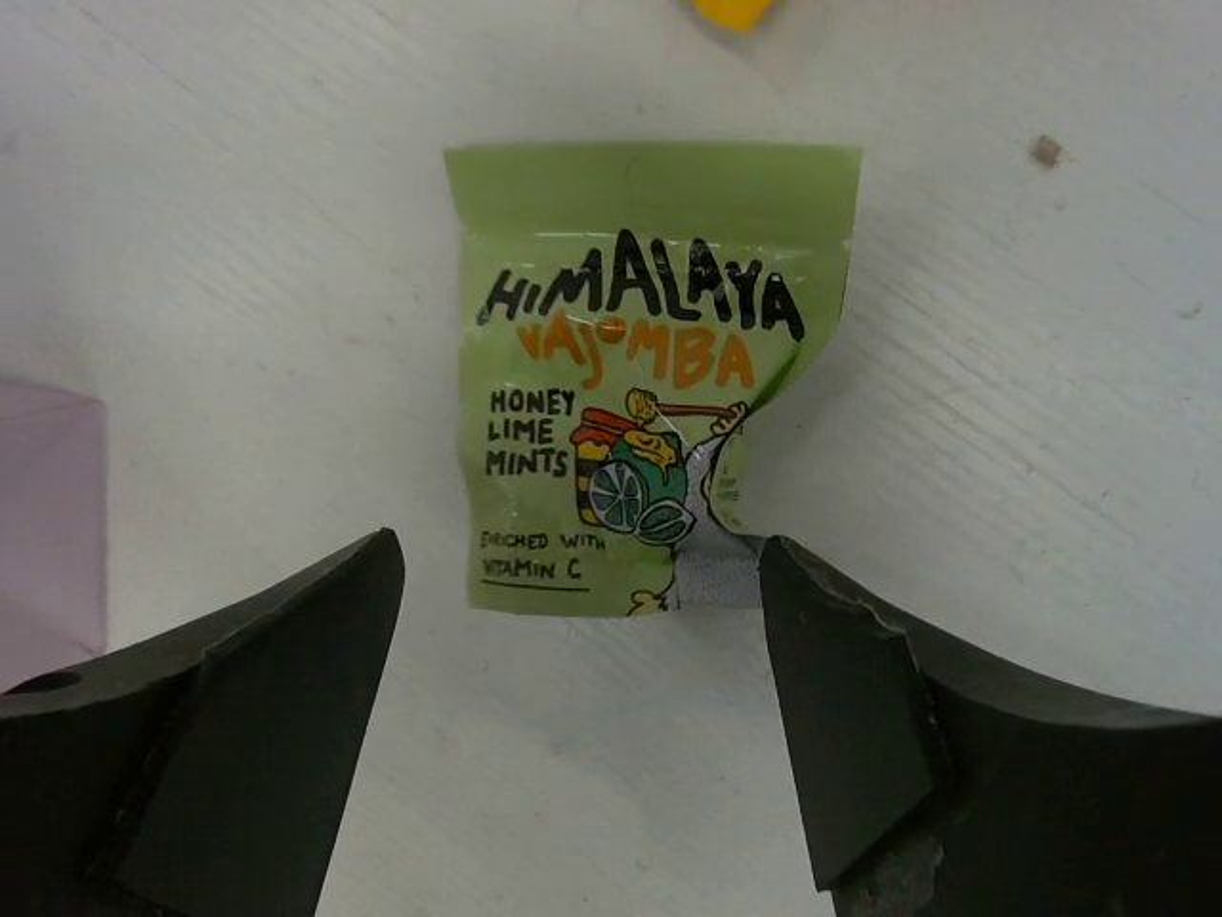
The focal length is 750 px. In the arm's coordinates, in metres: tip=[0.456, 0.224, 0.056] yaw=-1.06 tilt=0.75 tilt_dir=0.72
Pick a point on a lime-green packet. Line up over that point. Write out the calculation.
Lime-green packet: at (655, 285)
Where the gripper would land: (600, 530)
Offset right in the image ≈ 0.011 m
Offset up in the image ≈ 0.054 m
Image right, in the arm's axes = (cos(yaw), sin(yaw)) = (cos(-1.06), sin(-1.06)) = (0.489, -0.872)
Image up, in the arm's axes = (-sin(yaw), cos(yaw)) = (0.872, 0.489)
Move = offset right × image right + offset up × image up = 0.011 × (0.489, -0.872) + 0.054 × (0.872, 0.489) = (0.052, 0.017) m
Target = tip + move = (0.456, 0.224) + (0.052, 0.017) = (0.508, 0.241) m
Length of the move = √(0.052² + 0.017²) = 0.055 m
Already lined up (within 0.02 m)? 0.055 ≥ 0.02, so no
